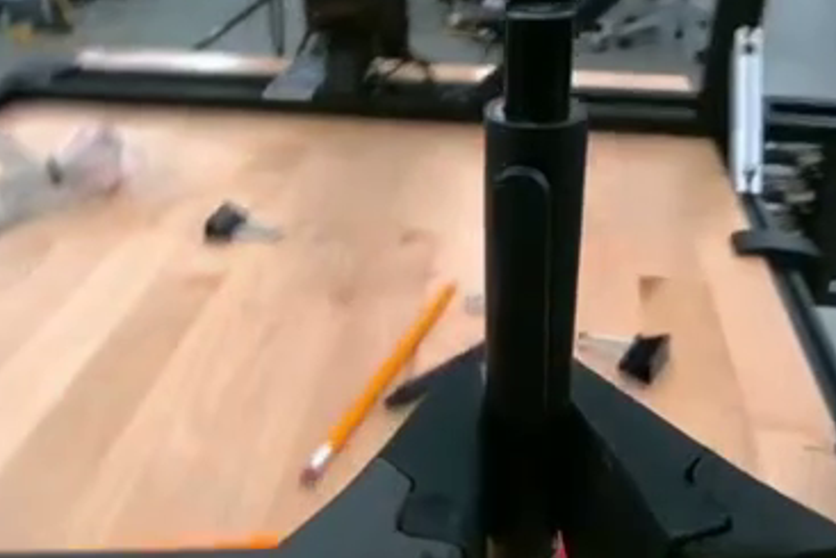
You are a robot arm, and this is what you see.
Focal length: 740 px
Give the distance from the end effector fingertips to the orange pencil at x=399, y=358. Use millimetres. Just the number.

323

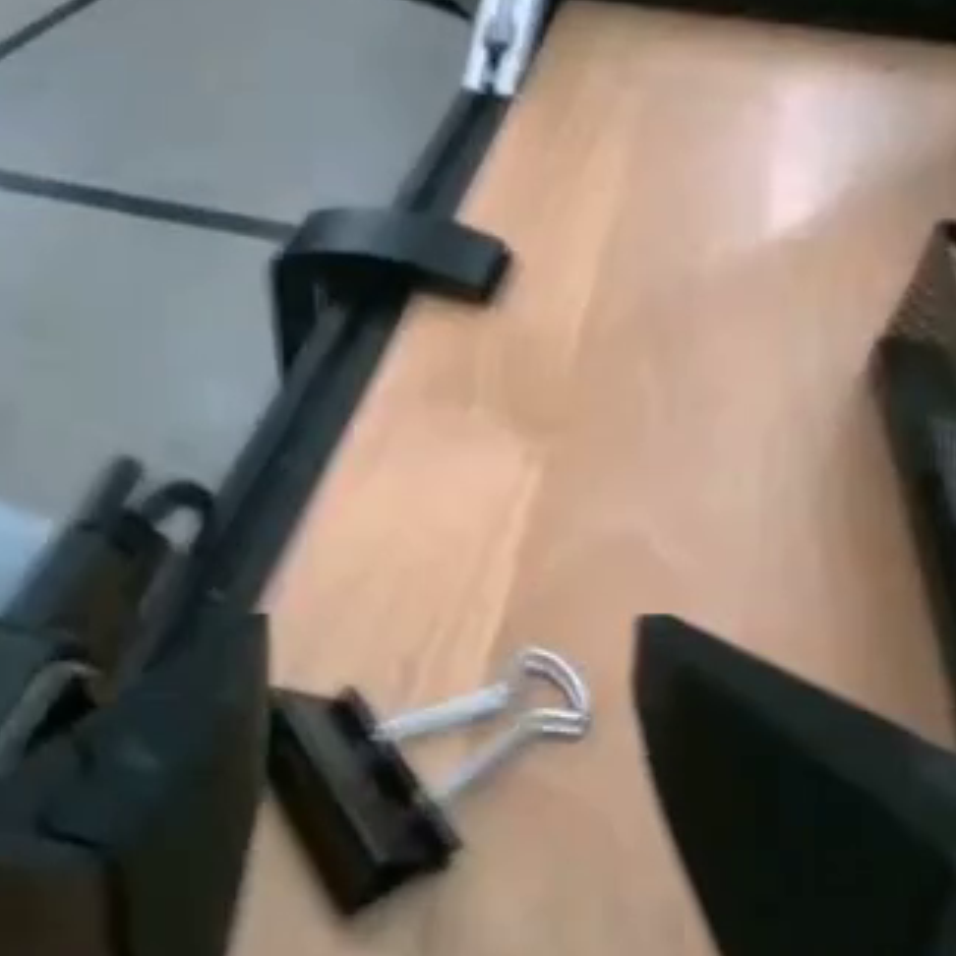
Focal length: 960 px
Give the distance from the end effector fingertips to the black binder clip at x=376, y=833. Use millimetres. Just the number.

52

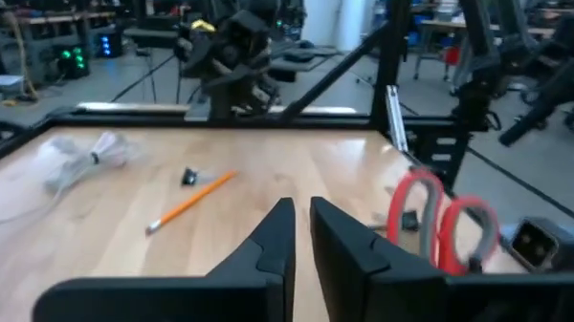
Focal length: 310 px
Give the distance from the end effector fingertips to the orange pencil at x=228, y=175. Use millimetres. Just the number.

400

